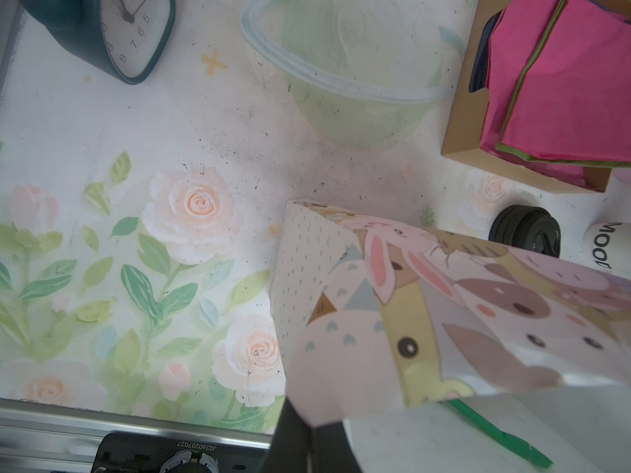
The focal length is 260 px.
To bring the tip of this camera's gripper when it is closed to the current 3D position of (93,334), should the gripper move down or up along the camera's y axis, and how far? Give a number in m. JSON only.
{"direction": "down", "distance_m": 0.045}

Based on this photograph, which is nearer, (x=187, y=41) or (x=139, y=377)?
(x=187, y=41)

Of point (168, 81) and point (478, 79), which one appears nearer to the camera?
point (168, 81)

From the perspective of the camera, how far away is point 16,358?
25.4 cm

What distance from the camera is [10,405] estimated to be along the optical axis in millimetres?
259

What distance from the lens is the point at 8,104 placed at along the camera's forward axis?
0.728 feet

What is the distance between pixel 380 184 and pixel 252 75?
0.182 meters

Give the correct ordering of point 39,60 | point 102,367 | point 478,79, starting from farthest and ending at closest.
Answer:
point 478,79 → point 102,367 → point 39,60

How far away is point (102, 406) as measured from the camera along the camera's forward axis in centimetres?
28.1

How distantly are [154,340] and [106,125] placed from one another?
0.207 m

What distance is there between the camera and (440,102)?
0.329 meters

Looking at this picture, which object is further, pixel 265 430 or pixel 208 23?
pixel 265 430

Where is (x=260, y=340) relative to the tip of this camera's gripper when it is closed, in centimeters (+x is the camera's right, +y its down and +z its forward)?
(-6.4, 6.7, 21.9)

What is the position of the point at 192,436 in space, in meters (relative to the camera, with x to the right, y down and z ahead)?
(-0.149, 0.226, 0.324)

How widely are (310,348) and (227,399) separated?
288mm

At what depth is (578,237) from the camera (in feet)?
1.403

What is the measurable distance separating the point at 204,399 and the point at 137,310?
123 mm

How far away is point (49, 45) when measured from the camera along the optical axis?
22.2 centimetres

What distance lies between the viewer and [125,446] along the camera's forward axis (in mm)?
289

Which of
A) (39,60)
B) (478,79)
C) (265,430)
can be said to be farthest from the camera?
(265,430)

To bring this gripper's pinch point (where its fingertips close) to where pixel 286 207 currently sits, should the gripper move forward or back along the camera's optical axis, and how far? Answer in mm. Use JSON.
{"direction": "forward", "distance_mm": 195}

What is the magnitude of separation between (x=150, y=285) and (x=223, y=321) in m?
0.084

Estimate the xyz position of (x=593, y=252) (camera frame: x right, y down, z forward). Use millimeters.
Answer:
(431, 22, 420)

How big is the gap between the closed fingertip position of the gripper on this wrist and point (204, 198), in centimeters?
22.9

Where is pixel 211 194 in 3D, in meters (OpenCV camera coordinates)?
(-0.110, -0.042, 0.276)

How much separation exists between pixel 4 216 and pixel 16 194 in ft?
0.070

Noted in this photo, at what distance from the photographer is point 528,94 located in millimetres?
306
